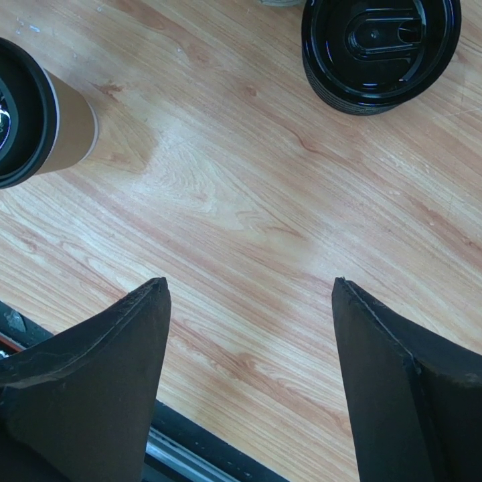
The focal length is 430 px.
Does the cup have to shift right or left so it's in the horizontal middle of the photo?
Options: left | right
right
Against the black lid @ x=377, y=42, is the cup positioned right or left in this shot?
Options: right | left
left
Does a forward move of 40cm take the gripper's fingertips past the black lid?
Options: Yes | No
Yes
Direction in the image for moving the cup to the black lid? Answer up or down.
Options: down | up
up
